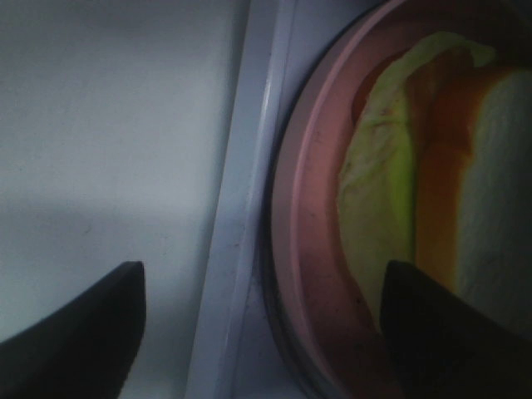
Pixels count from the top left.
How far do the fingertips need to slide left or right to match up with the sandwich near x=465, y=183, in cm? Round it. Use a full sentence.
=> Measured left/right from the fingertips, the sandwich near x=465, y=183 sits 9 cm right.
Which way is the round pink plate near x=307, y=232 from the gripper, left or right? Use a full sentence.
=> The round pink plate near x=307, y=232 lies to the gripper's right.
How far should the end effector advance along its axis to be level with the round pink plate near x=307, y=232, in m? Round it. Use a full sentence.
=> Along the tool axis, the round pink plate near x=307, y=232 sits beyond the tool tip by 0.07 m.
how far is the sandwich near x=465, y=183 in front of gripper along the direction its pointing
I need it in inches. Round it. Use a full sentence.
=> Counting only the direction the gripper points, the sandwich near x=465, y=183 is ahead of the jaw tips by 3 in.
